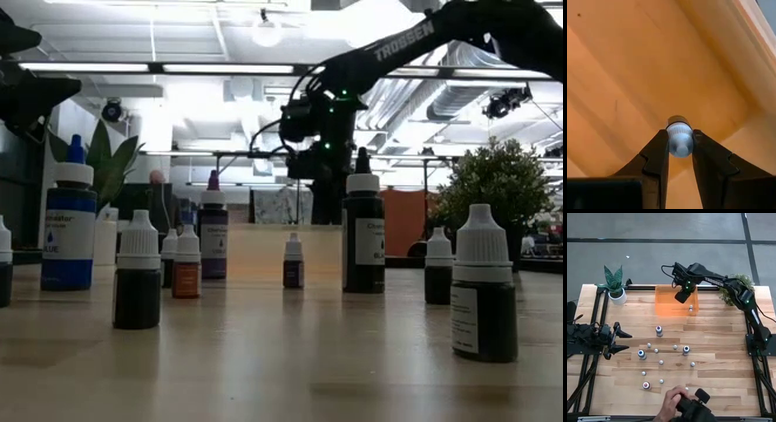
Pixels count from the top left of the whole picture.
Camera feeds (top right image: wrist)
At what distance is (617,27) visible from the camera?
15.7cm

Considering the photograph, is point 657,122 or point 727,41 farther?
point 657,122

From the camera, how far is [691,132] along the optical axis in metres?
0.103

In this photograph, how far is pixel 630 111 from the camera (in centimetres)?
17.4

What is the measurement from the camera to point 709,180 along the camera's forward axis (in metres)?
0.074

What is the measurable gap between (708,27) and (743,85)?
2.37 inches

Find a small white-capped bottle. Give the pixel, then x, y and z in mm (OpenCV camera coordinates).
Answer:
(678, 139), at (4, 19, 102)

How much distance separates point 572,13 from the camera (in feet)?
0.498

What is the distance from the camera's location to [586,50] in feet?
0.522

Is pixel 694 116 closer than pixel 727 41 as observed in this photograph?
No

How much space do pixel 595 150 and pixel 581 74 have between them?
73 millimetres

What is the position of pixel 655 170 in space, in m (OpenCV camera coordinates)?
(-0.005, 0.022, 0.062)

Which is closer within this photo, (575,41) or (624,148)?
(575,41)

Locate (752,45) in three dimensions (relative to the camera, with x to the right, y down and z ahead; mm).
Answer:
(53, -39, 125)

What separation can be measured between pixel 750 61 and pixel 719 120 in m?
0.065

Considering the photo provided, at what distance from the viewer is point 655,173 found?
0.060 meters

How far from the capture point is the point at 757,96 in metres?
0.162
